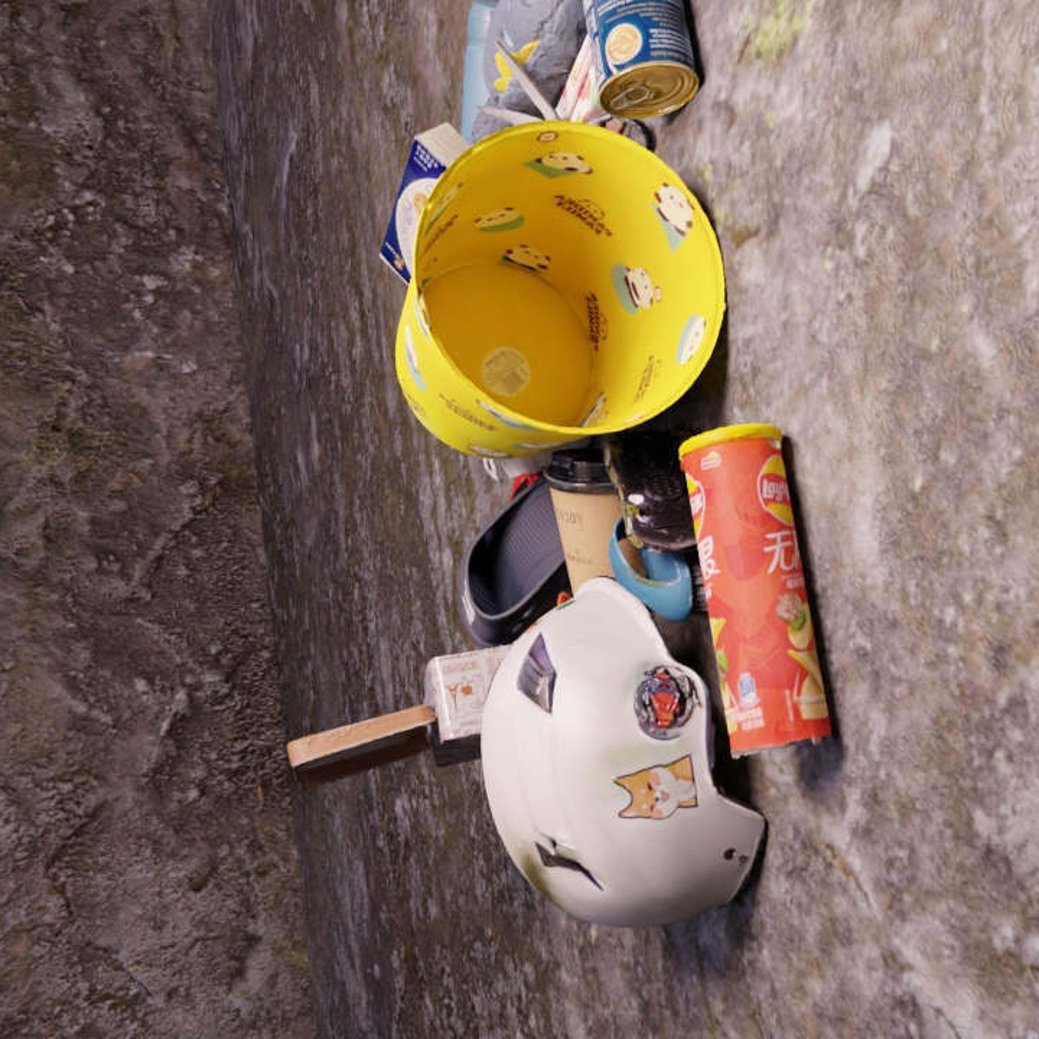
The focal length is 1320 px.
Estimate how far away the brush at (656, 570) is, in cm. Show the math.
Opposite edges: (608, 551), (704, 598)
Actual size across the line of sight ≈ 8.1 cm
Size in the image = sqrt((704 - 608)^2 + (598 - 551)^2) = 107 px
Depth = focal length * actual size / size in the image = 1320 * 8.1 / 107 = 99.9 cm
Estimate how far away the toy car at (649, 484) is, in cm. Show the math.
Opposite edges: (640, 430), (659, 551)
Actual size across the line of sight ≈ 9.2 cm
Size in the image = sqrt((659 - 640)^2 + (551 - 430)^2) = 122 px
Depth = focal length * actual size / size in the image = 1320 * 9.2 / 122 = 99.5 cm
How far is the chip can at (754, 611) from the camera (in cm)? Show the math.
Opposite edges: (726, 426), (783, 746)
Actual size across the line of sight ≈ 22.0 cm
Size in the image = sqrt((783 - 726)^2 + (746 - 426)^2) = 325 px
Depth = focal length * actual size / size in the image = 1320 * 22.0 / 325 = 89.4 cm
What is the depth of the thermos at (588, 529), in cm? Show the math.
Opposite edges: (573, 449), (602, 576)
Actual size across the line of sight ≈ 11.0 cm
Size in the image = sqrt((602 - 573)^2 + (576 - 449)^2) = 130 px
Depth = focal length * actual size / size in the image = 1320 * 11.0 / 130 = 111.7 cm
